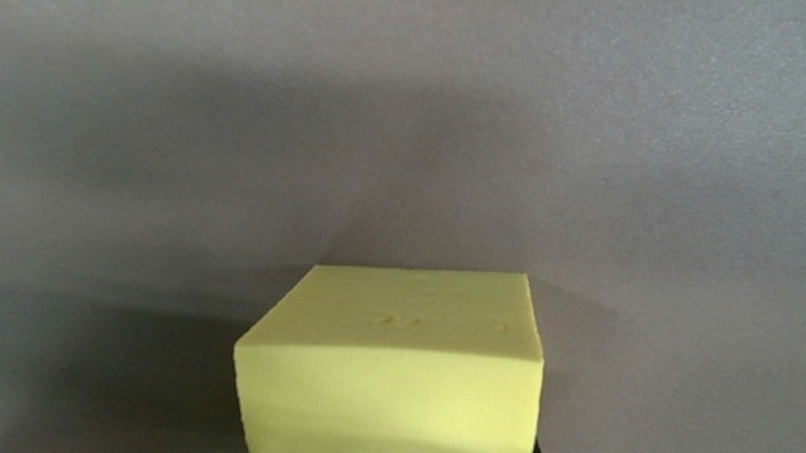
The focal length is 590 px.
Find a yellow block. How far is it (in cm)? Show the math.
Pixel: (390, 382)
Edges: (245, 430), (534, 430)
Size in pixels = 534 − 245 = 289 px
Actual size ≈ 5.9 cm
Depth = focal length × actual size / size in pixels = 590 × 5.9 / 289 = 12.0 cm
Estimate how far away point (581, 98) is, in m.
0.160
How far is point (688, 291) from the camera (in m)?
0.169
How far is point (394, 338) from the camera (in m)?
0.117
